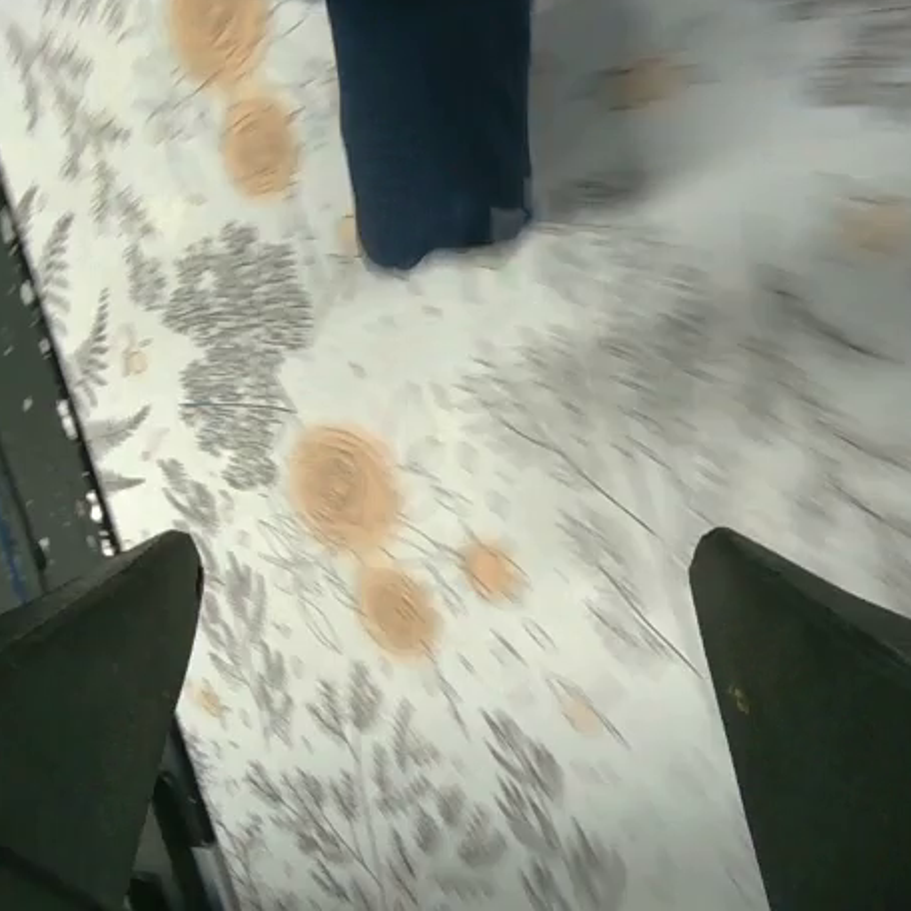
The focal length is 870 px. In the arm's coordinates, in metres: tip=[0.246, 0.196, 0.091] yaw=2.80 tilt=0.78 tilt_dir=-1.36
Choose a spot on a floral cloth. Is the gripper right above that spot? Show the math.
Floral cloth: at (874, 326)
Going straight down, the gripper lands at: (608, 441)
Error right in the picture ≈ 0.060 m
Error up in the picture ≈ 0.032 m
Picture right, in the arm's axes = (cos(yaw), sin(yaw)) = (cos(2.80), sin(2.80)) = (-0.942, 0.335)
Picture up, in the arm's axes = (-sin(yaw), cos(yaw)) = (-0.335, -0.942)
Move = error right · picture right + error up · picture up = 0.060 · (-0.942, 0.335) + 0.032 · (-0.335, -0.942) = (-0.067, -0.010) m
Target = tip + move = (0.246, 0.196) + (-0.067, -0.010) = (0.179, 0.186) m
Distance to move = √((-0.067)² + (-0.010)²) = 0.068 m
Lined up (within 0.02 m)? 0.068 ≥ 0.02, so no
